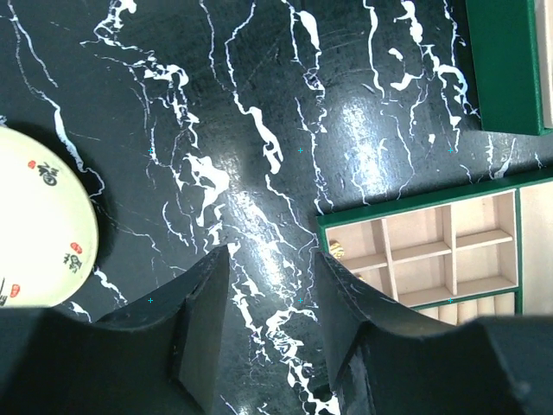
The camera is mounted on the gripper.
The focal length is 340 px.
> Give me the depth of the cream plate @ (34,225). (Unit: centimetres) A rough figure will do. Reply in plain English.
Depth: 27 cm.
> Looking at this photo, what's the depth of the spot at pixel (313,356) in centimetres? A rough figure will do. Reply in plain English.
About 31 cm from the camera.
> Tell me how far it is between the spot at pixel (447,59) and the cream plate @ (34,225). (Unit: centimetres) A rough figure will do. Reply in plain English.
Roughly 34 cm in a straight line.
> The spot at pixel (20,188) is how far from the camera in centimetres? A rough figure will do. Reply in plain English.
It's 26 cm away.
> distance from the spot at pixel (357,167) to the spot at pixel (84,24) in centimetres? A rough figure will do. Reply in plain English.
I'd say 22 cm.
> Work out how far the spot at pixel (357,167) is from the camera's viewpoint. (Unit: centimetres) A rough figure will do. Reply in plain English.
Depth: 26 cm.
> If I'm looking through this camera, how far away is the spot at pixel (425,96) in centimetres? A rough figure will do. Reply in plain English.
About 25 cm from the camera.
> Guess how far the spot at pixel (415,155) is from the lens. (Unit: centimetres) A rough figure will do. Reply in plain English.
About 26 cm from the camera.
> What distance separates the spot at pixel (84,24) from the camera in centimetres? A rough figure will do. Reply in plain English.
Roughly 23 cm.
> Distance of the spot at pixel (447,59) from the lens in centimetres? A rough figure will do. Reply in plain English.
Maybe 24 cm.
